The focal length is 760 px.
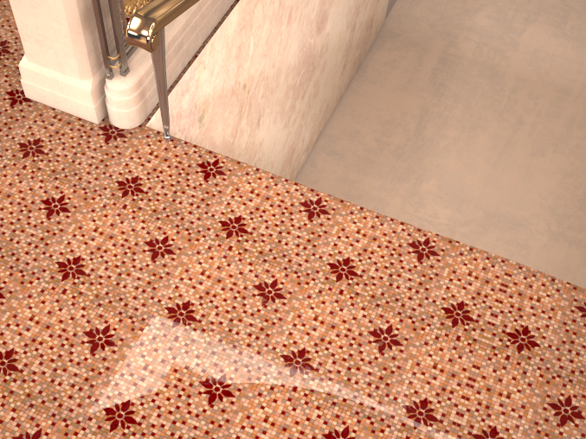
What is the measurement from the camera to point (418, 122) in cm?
843

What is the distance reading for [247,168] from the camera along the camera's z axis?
3928 mm

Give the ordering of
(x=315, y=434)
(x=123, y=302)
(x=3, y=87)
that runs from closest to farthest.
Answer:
(x=315, y=434)
(x=123, y=302)
(x=3, y=87)

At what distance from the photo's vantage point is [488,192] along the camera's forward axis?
7888 mm

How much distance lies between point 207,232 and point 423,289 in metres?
1.06

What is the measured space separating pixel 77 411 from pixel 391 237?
1.67 metres

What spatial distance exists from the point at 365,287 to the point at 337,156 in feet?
15.2

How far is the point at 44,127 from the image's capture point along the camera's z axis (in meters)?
4.01

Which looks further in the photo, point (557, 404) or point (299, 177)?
point (299, 177)

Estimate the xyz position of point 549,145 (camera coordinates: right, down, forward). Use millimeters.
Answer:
(2740, -780, 8339)

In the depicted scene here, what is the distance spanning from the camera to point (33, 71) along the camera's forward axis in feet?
13.0

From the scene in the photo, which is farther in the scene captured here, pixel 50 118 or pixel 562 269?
pixel 562 269

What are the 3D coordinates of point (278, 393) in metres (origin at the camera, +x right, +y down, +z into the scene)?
(-0.06, 0.74, 3.17)

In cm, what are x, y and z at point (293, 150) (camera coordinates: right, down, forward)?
(0, -64, 732)

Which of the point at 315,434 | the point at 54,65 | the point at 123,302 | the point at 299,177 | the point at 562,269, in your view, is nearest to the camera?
the point at 315,434

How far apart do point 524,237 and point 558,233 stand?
0.35 meters

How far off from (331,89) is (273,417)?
5.30 m

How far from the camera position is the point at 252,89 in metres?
5.53

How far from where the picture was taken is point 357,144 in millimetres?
8178

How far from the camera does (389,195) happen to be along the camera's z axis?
7779mm

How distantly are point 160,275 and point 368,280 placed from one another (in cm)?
96

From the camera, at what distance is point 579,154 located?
8.28 m

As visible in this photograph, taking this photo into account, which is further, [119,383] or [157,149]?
[157,149]
